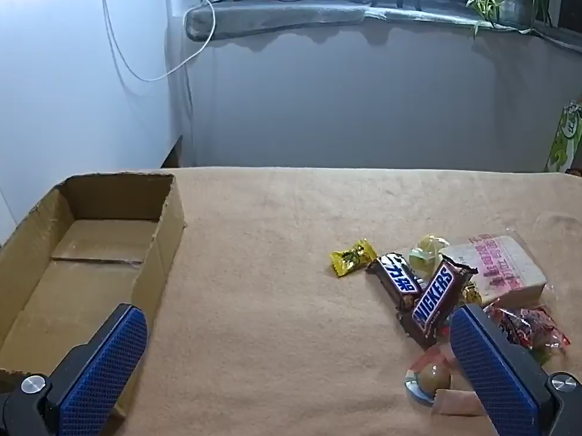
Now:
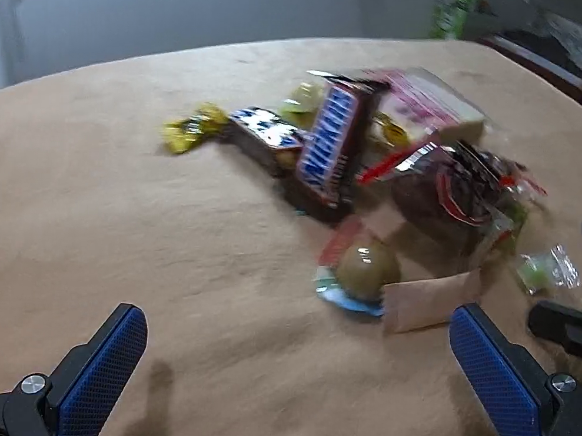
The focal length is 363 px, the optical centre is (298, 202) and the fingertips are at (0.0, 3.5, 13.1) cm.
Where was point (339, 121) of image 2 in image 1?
[441, 289]
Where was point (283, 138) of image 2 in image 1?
[408, 284]
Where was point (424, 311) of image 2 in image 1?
[457, 406]
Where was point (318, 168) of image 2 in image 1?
[423, 315]
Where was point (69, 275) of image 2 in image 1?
[266, 347]
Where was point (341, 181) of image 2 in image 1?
[434, 325]
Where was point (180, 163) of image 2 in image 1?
[340, 285]
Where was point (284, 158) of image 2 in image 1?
[406, 300]
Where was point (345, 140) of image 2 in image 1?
[441, 302]
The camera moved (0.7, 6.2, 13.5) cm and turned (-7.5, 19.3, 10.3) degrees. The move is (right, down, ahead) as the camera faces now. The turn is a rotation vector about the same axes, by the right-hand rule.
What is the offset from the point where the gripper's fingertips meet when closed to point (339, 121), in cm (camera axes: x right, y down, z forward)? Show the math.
Same point in image 1: (441, 289)
Lens distortion: too large to triangulate
Depth by eye ≈ 17.9 cm
Right of the camera = (x − centre x) × depth / focal length = (339 − 298) × 17.9 / 363 = 2.0 cm
Down from the camera = (y − centre y) × depth / focal length = (121 − 202) × 17.9 / 363 = -4.0 cm
Offset = (right, down, depth) − fingertips = (2.0, -4.0, 17.9) − (0.0, 3.5, 13.1) = (2.0, -7.5, 4.8) cm
Between the fingers? no
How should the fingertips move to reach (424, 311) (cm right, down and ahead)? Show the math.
Same point in image 1: (457, 406)
Lens distortion: too large to triangulate
Depth by eye ≈ 14.3 cm
Right of the camera ≈ 5.4 cm
Down from the camera ≈ 4.6 cm
Offset = (right, down, depth) − fingertips = (5.4, 4.6, 14.3) − (0.0, 3.5, 13.1) = (5.4, 1.1, 1.2) cm
Between the fingers? no
